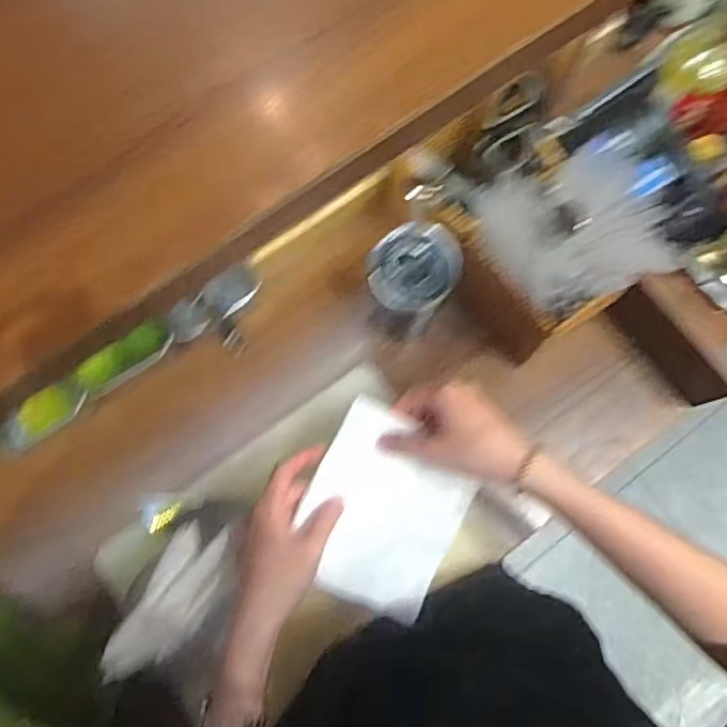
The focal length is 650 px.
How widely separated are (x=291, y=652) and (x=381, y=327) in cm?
36.3

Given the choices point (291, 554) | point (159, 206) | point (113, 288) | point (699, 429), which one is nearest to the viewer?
point (113, 288)

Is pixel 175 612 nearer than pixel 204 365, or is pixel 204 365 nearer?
pixel 175 612

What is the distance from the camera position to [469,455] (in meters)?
0.500

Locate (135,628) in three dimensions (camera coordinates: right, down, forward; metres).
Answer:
(-0.193, 0.224, 0.547)

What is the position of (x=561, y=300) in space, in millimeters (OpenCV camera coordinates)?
(174, -55, 567)

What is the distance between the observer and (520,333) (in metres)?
0.625

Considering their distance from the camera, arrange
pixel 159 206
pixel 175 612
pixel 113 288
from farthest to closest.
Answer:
pixel 175 612
pixel 159 206
pixel 113 288

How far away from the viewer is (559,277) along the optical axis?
56.6cm

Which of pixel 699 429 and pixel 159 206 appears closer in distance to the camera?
pixel 159 206

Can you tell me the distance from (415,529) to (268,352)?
0.935ft

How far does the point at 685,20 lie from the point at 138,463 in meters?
0.929

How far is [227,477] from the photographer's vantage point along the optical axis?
675mm

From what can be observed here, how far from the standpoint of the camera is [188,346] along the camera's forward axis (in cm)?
69.7

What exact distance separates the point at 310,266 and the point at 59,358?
38.3cm

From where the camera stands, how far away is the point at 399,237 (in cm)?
58.8

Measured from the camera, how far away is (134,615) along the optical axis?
55.3 centimetres

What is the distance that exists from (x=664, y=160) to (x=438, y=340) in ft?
1.018

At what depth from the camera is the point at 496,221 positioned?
0.565m

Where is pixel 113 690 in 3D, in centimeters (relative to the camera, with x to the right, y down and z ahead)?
(-24.4, 31.9, 63.2)

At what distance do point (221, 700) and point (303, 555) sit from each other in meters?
0.112

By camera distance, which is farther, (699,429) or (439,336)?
(699,429)

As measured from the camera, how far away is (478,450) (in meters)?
0.500
